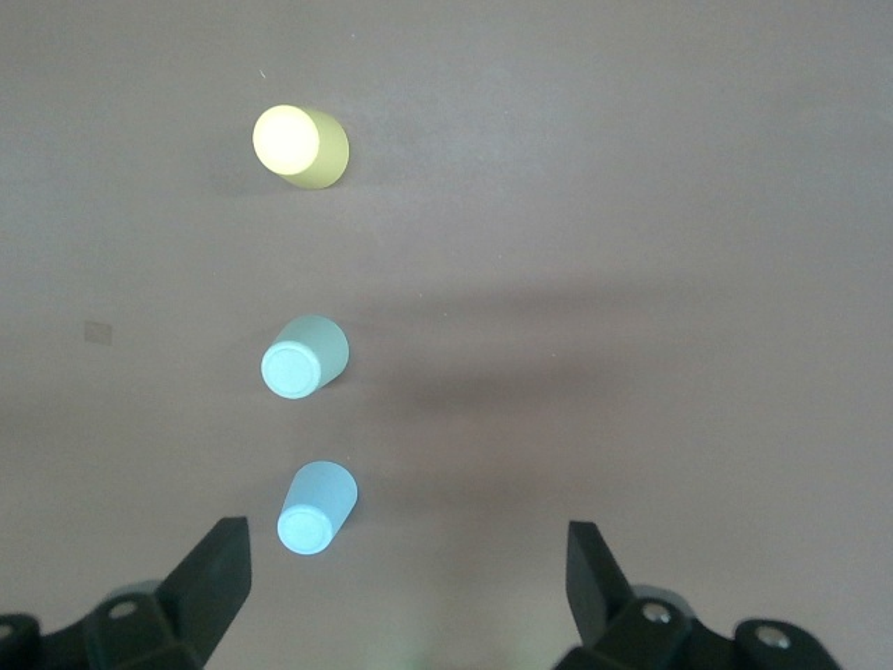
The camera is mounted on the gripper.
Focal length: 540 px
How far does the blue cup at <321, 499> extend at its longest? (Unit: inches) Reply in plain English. Around 4 inches, longest side.
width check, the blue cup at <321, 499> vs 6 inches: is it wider no
